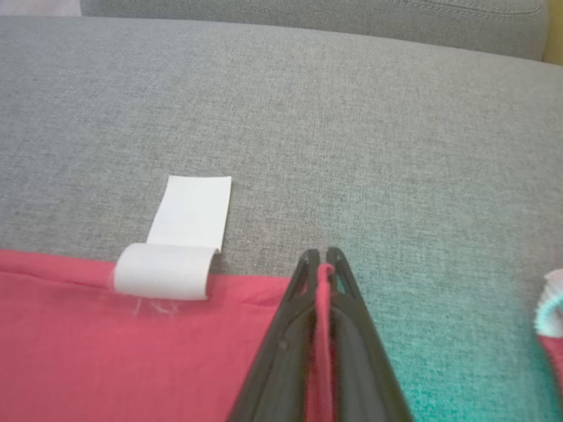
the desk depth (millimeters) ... not visible
